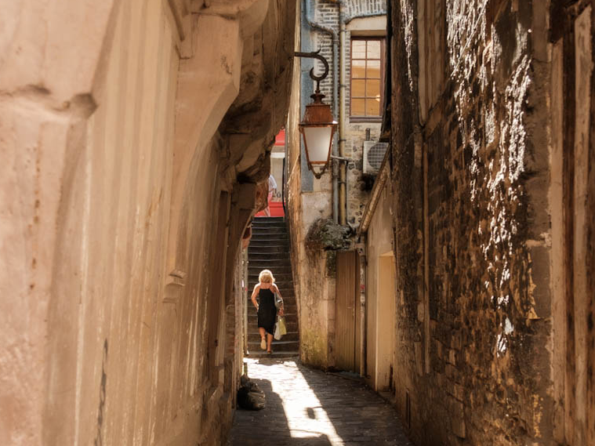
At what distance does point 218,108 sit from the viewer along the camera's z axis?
2388 millimetres

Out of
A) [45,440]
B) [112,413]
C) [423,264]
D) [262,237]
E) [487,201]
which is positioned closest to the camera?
[45,440]

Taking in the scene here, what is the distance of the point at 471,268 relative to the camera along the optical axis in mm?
4069

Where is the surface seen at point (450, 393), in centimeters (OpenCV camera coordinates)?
(111, 123, 464)

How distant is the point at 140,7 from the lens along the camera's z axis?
1.71m

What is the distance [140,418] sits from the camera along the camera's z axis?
6.94ft

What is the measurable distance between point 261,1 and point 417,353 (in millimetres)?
4159

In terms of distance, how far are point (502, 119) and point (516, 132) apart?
0.97 ft

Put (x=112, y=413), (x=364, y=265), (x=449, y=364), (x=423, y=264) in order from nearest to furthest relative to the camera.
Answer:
(x=112, y=413), (x=449, y=364), (x=423, y=264), (x=364, y=265)

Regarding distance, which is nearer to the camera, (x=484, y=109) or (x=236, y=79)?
(x=236, y=79)

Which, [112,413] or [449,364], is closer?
[112,413]

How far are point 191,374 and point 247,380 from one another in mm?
4715

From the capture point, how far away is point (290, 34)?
4.31m

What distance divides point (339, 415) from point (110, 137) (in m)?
6.45

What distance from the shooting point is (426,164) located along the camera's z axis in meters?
5.56

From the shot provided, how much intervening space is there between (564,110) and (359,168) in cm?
964

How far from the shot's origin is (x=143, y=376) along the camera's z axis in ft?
6.95

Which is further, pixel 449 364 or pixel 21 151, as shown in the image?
pixel 449 364

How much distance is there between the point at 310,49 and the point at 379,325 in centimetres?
631

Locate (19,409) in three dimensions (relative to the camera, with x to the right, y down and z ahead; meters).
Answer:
(-0.50, 0.34, 1.15)

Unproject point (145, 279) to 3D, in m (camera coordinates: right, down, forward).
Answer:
(-0.48, 0.18, 2.01)

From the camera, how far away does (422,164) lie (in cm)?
569

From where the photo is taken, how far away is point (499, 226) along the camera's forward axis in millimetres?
3494
